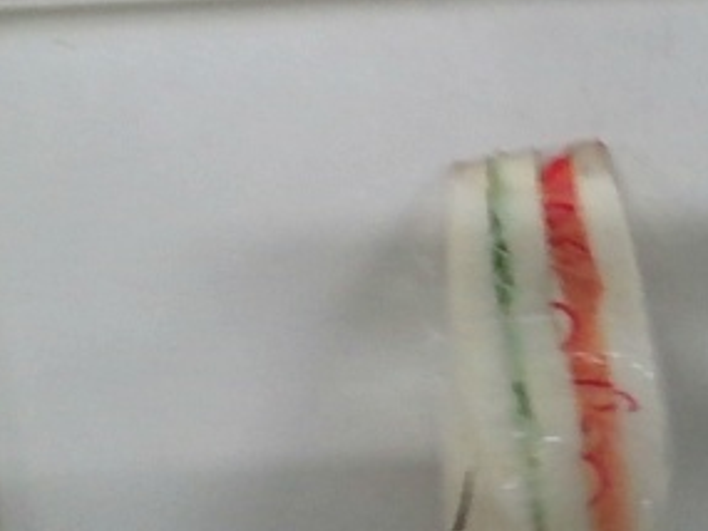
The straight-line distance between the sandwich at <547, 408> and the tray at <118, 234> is 5.9 in.
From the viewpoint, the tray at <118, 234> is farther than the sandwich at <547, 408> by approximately 3.0 in.
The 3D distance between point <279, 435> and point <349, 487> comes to 1.2 in.
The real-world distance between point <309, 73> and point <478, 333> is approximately 4.1 in.
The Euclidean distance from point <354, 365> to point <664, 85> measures 5.1 in.
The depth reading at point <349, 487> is 12.6 in.
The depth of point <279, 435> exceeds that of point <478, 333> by 3.1 in.
